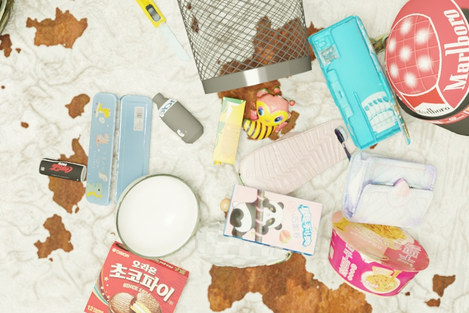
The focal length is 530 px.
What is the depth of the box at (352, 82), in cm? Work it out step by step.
Opposite edges: (333, 25), (381, 140)
Actual span ≈ 21.4 cm
Span in the image = √((381 - 333)² + (140 - 25)²) = 125 px
Distance = focal length · actual span / span in the image = 530 · 21.4 / 125 = 90.7 cm
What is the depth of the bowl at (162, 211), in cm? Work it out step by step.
Opposite edges: (157, 174), (157, 258)
Actual span ≈ 15.1 cm
Span in the image = 258 - 174 = 84 px
Distance = focal length · actual span / span in the image = 530 · 15.1 / 84 = 95.3 cm
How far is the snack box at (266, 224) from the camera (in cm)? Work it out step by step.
Opposite edges: (227, 210), (318, 231)
Actual span ≈ 15.6 cm
Span in the image = √((318 - 227)² + (231 - 210)²) = 93 px
Distance = focal length · actual span / span in the image = 530 · 15.6 / 93 = 88.9 cm
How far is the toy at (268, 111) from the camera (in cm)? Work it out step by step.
Opposite edges: (279, 94), (256, 140)
Actual span ≈ 9.4 cm
Span in the image = √((279 - 256)² + (140 - 94)²) = 51 px
Distance = focal length · actual span / span in the image = 530 · 9.4 / 51 = 97.7 cm
